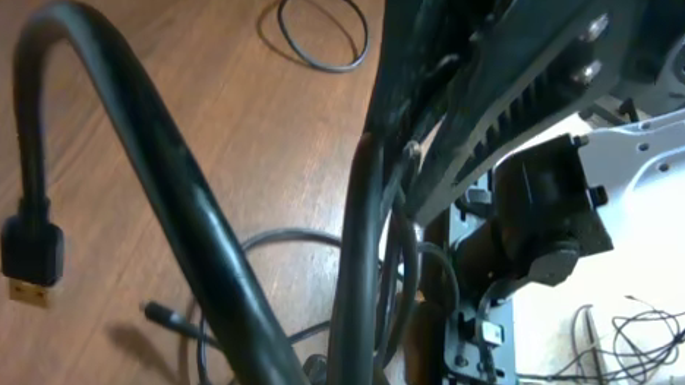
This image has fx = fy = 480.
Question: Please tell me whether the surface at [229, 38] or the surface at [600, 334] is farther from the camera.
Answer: surface at [600, 334]

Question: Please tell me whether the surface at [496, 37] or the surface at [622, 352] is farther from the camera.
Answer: surface at [622, 352]

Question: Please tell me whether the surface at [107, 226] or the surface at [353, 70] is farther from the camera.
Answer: surface at [353, 70]

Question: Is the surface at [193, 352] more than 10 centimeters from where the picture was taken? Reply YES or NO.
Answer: YES

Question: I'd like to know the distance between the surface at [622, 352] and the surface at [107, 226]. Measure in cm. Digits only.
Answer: 174.6

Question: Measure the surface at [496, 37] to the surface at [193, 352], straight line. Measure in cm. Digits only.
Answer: 29.8

